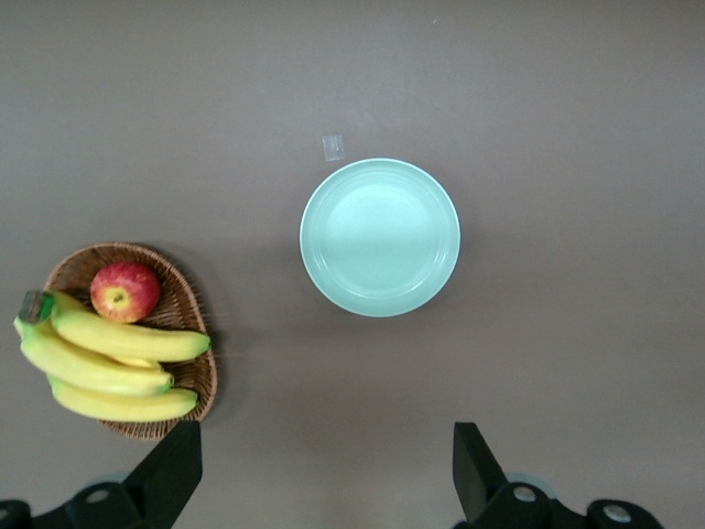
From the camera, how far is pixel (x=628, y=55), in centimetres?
49.6 cm
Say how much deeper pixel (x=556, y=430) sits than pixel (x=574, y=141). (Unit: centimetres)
9.6 cm
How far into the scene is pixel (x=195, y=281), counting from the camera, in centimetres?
56.7 cm
